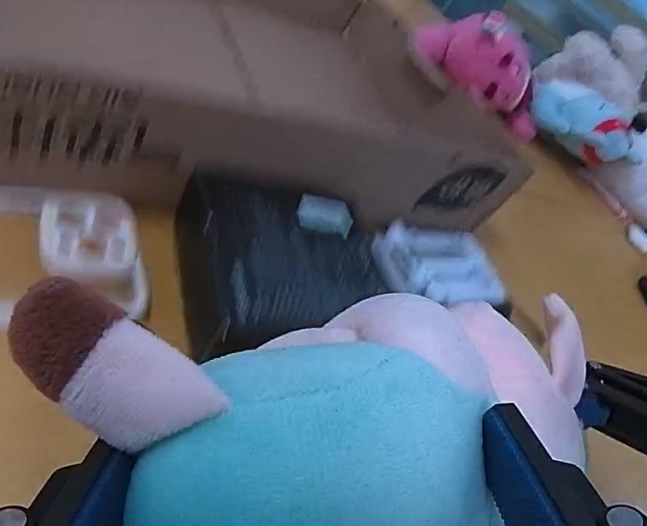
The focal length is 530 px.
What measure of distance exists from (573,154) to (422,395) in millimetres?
834

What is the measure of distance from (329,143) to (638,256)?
2.060 feet

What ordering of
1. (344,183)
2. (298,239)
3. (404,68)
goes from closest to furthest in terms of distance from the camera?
(298,239) → (344,183) → (404,68)

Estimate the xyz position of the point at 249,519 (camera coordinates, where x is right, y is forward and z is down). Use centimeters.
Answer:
(-1.3, 8.6, 4.6)

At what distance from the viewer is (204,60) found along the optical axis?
0.42 meters

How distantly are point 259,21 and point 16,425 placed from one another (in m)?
0.48

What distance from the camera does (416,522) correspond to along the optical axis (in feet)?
0.30

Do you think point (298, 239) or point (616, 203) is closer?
point (298, 239)

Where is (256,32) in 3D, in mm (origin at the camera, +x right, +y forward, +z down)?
(-68, 505, -238)

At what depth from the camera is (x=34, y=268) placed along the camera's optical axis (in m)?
0.23

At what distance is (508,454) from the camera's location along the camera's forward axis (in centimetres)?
9.7

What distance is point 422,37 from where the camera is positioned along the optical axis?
734 millimetres

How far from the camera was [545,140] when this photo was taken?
2.651ft

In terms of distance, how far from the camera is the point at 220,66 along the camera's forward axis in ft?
1.40

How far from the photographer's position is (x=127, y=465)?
0.315 ft

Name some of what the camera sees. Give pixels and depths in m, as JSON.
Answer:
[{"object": "black box", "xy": [265, 268], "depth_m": 0.244}, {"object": "open cardboard box", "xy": [145, 62], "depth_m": 0.375}]

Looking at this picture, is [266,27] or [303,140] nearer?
[303,140]

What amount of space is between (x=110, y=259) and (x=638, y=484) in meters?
0.42
